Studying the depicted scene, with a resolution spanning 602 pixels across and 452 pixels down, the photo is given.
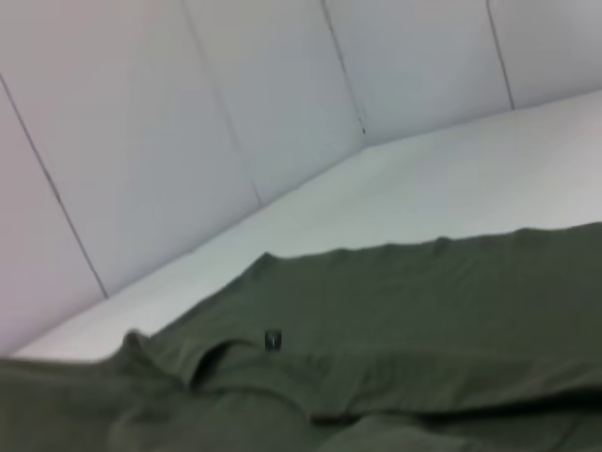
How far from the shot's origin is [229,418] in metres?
0.397

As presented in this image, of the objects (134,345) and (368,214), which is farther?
(368,214)

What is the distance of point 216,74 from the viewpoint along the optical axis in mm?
1153

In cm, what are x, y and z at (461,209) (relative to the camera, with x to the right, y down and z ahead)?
(18.5, -2.3, 68.3)

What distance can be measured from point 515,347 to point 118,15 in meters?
0.921

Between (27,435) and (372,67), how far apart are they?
1.074m

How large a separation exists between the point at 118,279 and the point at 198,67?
43.8 cm

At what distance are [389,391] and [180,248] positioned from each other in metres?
0.799

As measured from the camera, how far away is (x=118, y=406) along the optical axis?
49.8cm

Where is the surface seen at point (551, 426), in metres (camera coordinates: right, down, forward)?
(0.117, 0.094, 0.276)

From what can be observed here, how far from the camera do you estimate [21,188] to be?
2.933 feet

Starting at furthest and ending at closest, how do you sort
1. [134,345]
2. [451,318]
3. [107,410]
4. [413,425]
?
[134,345], [107,410], [451,318], [413,425]

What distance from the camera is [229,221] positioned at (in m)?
1.173

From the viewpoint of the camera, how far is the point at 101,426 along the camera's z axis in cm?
48.0

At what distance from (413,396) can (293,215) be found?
687mm

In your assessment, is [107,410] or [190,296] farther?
[190,296]

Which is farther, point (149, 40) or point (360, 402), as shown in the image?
point (149, 40)

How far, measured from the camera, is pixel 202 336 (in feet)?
1.882

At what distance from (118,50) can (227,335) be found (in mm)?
673

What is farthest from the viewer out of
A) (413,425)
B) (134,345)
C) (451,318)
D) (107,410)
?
(134,345)

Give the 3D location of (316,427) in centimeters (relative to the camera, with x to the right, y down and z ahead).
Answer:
(0.6, 11.9, 34.4)

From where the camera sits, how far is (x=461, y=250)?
1.775 feet

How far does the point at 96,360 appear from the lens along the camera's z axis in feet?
2.202
